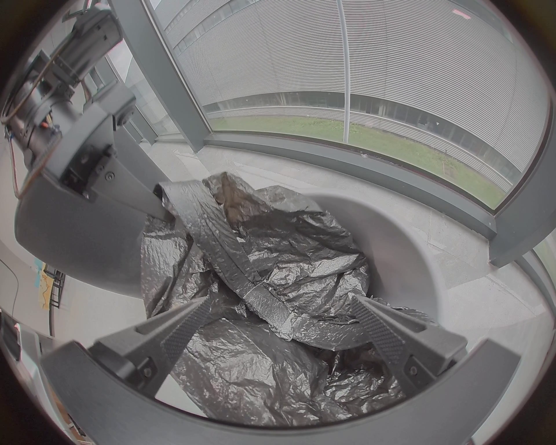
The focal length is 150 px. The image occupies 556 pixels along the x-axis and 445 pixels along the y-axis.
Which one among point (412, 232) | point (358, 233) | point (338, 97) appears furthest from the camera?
point (338, 97)

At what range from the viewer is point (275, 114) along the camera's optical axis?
49.5 cm

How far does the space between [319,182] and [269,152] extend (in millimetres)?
266

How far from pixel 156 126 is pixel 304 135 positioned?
183.1 centimetres

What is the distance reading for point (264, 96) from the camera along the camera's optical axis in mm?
444

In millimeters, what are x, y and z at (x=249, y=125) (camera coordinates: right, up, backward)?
(-129, 448, -609)

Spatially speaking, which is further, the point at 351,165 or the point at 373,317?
the point at 351,165

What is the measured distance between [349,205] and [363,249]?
56 mm

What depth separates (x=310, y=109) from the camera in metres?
0.411

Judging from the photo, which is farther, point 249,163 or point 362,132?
point 249,163

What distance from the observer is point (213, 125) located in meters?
0.727

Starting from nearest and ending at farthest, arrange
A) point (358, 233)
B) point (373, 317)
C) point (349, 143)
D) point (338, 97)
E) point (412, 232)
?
point (373, 317) → point (412, 232) → point (358, 233) → point (338, 97) → point (349, 143)

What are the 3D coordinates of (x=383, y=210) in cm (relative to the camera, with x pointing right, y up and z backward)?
(9.3, 1.2, -11.6)

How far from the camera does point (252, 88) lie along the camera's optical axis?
1.432ft

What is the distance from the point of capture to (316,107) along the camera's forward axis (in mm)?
392

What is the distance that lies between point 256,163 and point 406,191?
20.94 inches

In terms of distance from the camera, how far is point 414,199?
34.6 centimetres

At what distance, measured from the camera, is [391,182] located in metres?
0.364

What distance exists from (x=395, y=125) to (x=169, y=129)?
173.1 centimetres

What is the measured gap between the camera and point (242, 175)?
55.9 cm

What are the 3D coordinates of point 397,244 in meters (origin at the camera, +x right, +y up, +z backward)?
(0.109, -0.019, -0.114)

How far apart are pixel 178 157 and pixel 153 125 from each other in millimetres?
1109

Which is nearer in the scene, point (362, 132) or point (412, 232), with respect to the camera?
point (412, 232)
